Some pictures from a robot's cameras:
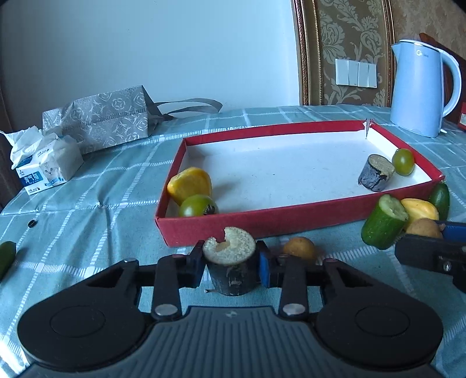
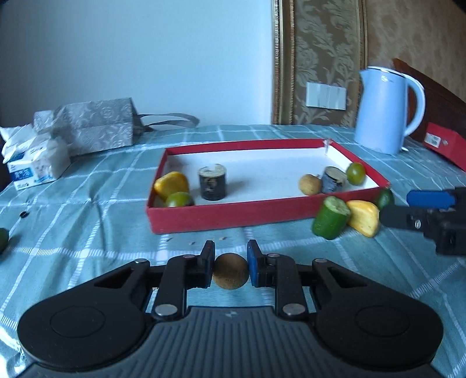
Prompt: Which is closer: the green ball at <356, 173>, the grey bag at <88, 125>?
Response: the green ball

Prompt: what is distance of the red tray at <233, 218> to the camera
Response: 0.223 m

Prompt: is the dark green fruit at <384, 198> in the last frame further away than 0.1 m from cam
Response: yes

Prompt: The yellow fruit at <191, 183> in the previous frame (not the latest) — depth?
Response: 0.204 m

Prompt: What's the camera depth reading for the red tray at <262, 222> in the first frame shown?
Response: 0.167 m

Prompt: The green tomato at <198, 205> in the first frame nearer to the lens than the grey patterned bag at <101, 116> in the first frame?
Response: yes

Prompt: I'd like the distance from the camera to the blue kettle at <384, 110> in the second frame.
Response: 0.435 m

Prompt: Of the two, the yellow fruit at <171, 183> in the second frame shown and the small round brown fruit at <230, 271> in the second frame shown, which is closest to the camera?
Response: the small round brown fruit

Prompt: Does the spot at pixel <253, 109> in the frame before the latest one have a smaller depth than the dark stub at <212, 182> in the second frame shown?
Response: no

